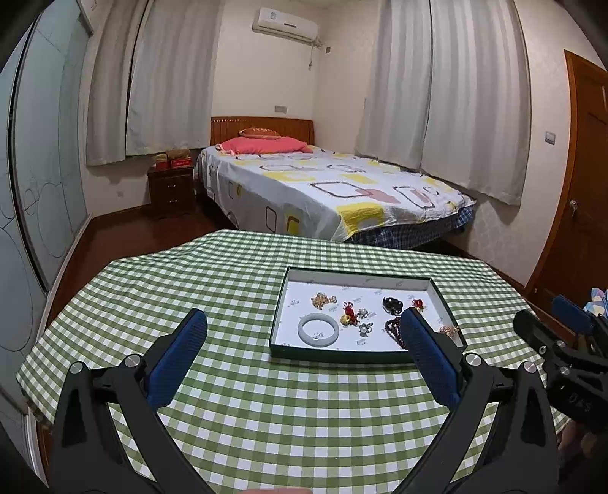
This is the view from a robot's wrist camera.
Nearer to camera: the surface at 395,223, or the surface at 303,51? The surface at 395,223
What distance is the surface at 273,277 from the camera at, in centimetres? 51 cm
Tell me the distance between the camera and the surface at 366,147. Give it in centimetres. 218 cm
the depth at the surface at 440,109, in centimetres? 144 cm
